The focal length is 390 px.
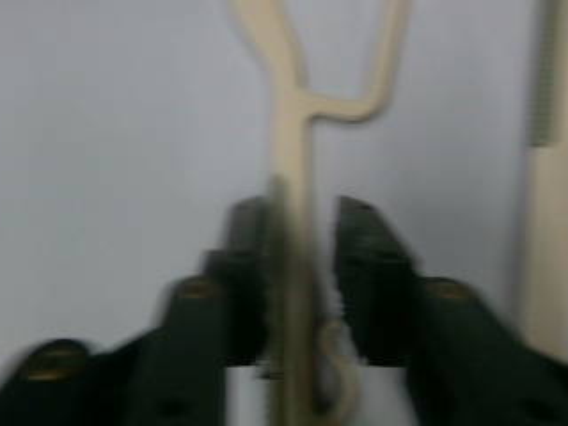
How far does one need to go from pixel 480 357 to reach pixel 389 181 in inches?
2.88

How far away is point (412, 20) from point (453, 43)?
0.052 feet

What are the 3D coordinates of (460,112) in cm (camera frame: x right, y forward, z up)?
(5.6, 12.6, 3.2)

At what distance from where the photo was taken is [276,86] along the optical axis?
0.395 ft

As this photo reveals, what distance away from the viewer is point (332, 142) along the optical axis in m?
0.121

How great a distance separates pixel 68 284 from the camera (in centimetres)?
11.9

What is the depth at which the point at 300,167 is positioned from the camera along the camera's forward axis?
106 millimetres

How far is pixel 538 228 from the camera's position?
104mm

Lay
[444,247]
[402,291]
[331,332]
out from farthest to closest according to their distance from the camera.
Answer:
1. [444,247]
2. [331,332]
3. [402,291]

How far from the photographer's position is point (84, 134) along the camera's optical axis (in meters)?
0.129

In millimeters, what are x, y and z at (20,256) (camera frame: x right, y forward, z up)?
(-87, 121, -14)

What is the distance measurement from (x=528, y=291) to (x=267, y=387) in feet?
0.221

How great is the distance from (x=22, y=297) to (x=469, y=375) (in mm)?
127

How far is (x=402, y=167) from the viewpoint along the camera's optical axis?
0.123 metres

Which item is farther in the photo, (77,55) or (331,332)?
(77,55)

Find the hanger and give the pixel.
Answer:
(290, 134)

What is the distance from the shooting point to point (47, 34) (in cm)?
13.7

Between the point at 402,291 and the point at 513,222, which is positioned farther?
the point at 513,222
